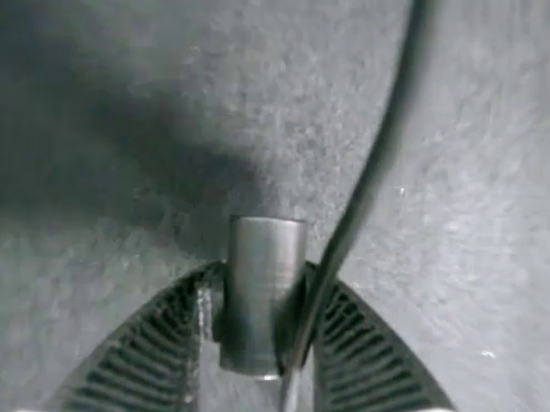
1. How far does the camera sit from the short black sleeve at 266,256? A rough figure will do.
approximately 110 mm
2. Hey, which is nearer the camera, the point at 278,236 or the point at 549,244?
the point at 278,236
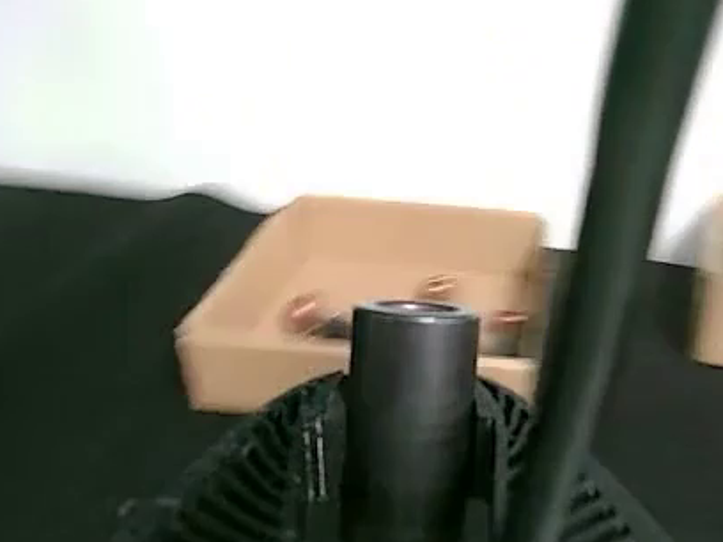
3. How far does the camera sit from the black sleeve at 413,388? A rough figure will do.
approximately 109 mm
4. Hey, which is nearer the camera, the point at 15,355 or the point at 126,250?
the point at 15,355
